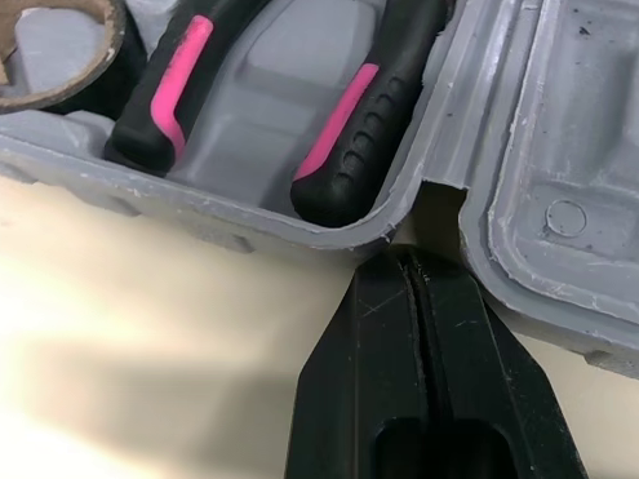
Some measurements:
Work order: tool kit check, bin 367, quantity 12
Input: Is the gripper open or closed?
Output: The gripper looks closed.
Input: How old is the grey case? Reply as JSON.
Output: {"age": null, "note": "can't tell from the photo"}
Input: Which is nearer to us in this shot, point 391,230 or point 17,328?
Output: Point 391,230 is nearer.
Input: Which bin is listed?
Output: Bin 367
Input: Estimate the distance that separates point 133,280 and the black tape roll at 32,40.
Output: It comes to 0.058 metres.
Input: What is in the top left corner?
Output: A roll of black tape
